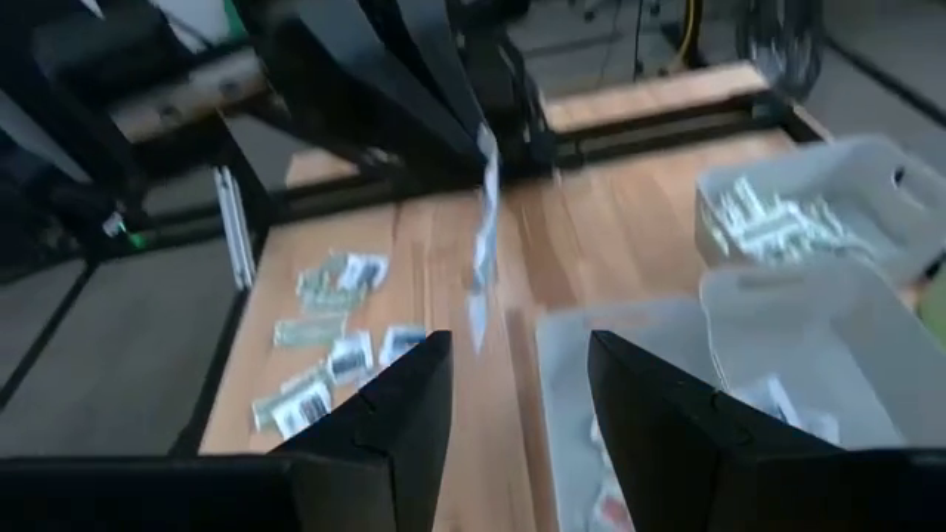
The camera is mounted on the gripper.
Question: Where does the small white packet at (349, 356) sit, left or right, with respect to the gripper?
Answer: left

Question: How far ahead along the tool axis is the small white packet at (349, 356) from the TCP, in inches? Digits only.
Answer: 13.4

